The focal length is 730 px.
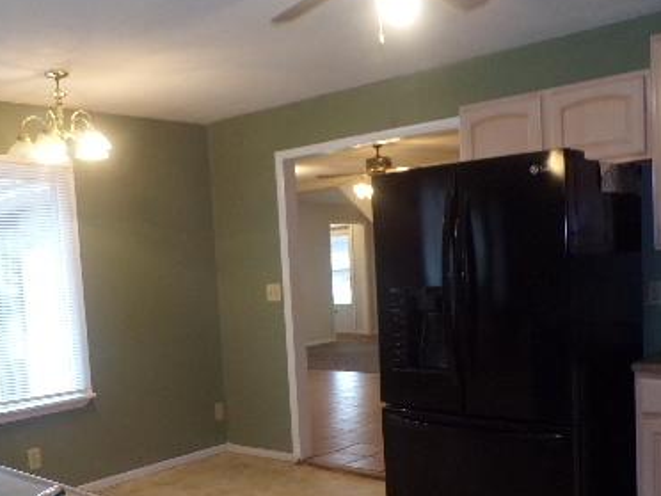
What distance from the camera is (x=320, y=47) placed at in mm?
3405

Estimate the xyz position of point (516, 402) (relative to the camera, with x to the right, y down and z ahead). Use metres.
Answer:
(0.70, 0.59, 2.83)

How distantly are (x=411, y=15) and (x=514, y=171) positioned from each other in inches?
38.0

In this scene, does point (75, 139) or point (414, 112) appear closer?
point (75, 139)

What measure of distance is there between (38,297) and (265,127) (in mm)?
1802

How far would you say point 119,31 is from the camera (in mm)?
2929

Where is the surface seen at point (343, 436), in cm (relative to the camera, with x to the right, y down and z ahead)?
(9, 137, 520)

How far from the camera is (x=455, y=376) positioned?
9.73ft

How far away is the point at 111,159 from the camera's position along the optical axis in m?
4.41

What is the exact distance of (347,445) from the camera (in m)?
4.97

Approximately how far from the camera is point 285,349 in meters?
4.72

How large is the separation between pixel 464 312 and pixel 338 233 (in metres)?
8.87

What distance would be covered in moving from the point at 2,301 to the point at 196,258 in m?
1.42

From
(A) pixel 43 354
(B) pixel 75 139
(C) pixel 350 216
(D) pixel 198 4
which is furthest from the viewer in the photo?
(C) pixel 350 216

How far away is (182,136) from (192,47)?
1.68 meters

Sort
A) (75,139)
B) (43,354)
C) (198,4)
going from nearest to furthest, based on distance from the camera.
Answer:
(198,4)
(75,139)
(43,354)

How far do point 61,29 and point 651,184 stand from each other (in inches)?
99.6

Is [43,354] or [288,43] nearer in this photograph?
[288,43]

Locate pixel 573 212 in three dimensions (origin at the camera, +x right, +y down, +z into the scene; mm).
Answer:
(867, -120, 2776)

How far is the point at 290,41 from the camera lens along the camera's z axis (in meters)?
3.27

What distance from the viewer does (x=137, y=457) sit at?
4.42m

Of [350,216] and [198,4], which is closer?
[198,4]

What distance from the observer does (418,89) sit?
4.08m
